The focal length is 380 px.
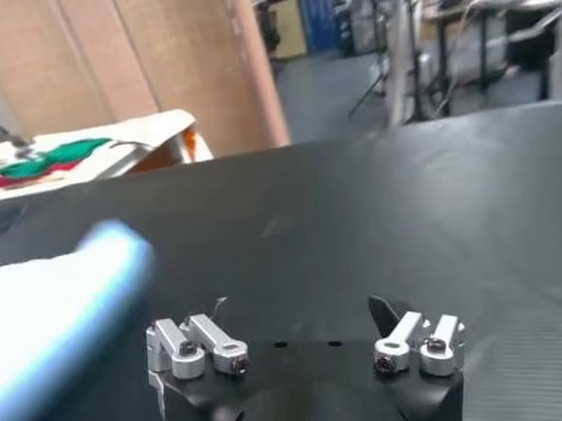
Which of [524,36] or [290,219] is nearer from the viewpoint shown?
[290,219]

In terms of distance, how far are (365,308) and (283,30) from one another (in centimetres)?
652.4

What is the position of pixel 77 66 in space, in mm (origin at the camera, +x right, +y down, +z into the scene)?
(-1133, -798, 2093)

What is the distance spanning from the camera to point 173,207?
1.815ft

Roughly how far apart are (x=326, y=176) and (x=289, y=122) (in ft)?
10.78

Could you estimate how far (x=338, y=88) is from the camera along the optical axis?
4.35 m

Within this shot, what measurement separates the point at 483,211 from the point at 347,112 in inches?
129.57

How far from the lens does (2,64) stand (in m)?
1.99

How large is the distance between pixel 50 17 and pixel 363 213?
2274 millimetres

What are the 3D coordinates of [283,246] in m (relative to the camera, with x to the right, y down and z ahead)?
(0.002, 0.037, 0.386)

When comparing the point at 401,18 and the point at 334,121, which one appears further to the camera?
the point at 334,121

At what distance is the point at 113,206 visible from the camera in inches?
24.68

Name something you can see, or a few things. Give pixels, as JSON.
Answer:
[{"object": "shirt", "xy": [22, 326]}]

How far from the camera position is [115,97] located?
82.80 inches

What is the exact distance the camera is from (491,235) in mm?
316

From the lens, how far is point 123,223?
554mm

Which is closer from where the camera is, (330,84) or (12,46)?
(12,46)

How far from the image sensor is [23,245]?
23.24 inches
